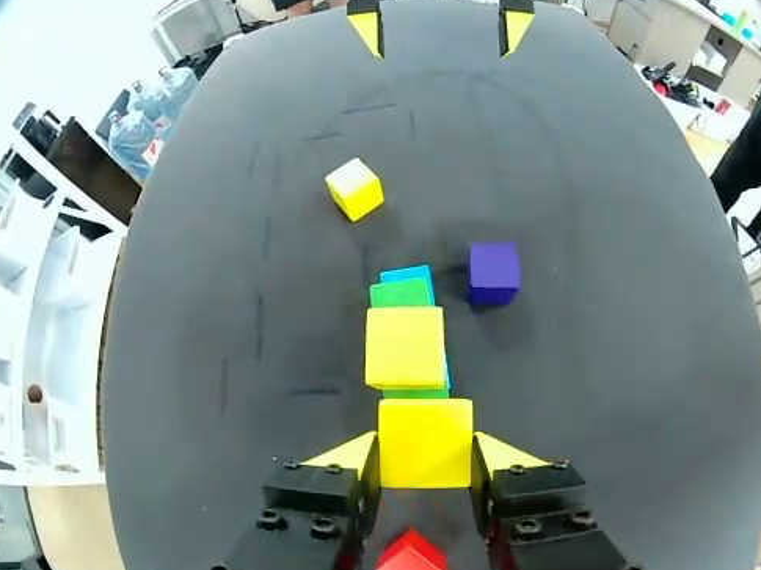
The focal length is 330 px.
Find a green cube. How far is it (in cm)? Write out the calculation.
Pixel: (411, 292)
Edges: (369, 295), (427, 291)
Span in pixels = √((427 − 369)² + (295 − 291)²) = 58 px
Physical span ≈ 2.9 cm
Distance = focal length × physical span / span in pixels = 330 × 2.9 / 58 = 16.5 cm
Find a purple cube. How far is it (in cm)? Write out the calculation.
Pixel: (495, 264)
Edges: (469, 274), (520, 274)
Span in pixels = 520 − 469 = 51 px
Physical span ≈ 3.1 cm
Distance = focal length × physical span / span in pixels = 330 × 3.1 / 51 = 20.1 cm
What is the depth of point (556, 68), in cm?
30.9
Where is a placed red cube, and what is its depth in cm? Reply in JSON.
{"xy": [411, 564], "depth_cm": 14.9}
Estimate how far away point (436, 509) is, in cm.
18.5
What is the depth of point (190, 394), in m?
0.210
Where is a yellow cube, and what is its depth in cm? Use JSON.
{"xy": [426, 434], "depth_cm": 10.3}
